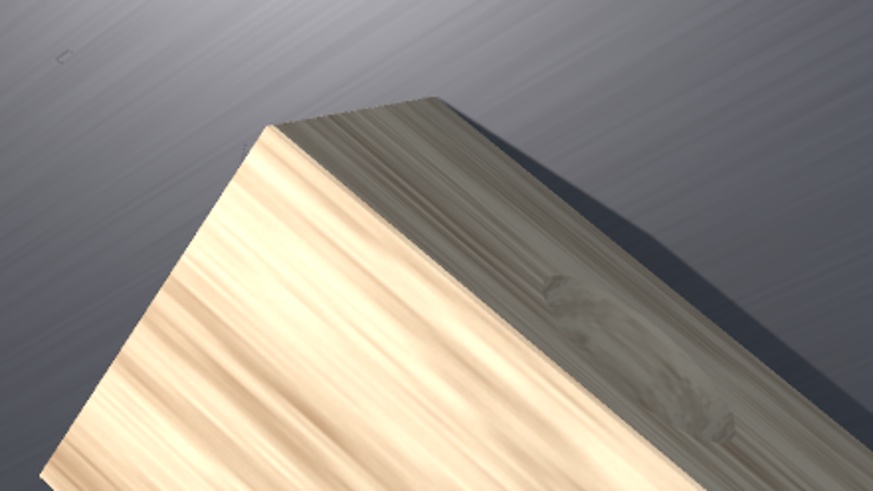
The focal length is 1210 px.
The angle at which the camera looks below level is 69°.
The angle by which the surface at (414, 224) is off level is 90°.
